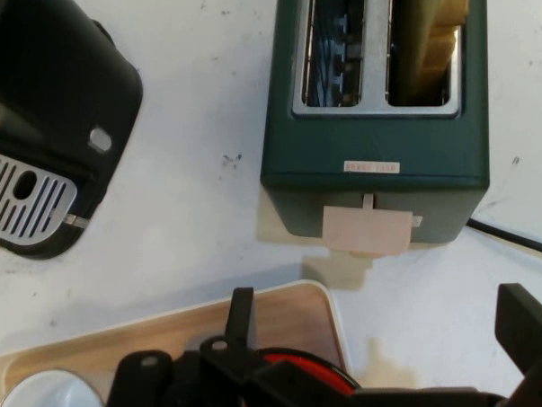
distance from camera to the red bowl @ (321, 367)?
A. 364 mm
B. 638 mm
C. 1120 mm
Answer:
A
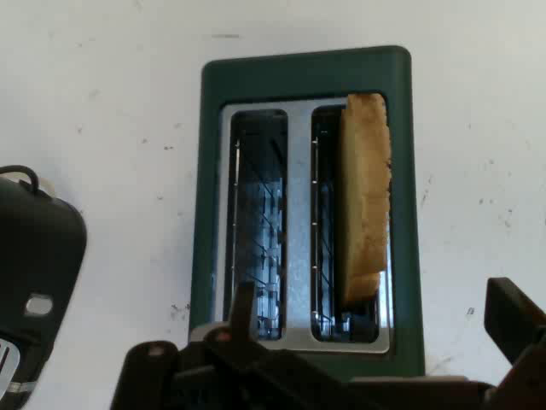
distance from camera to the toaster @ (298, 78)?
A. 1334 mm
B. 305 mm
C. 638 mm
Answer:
B
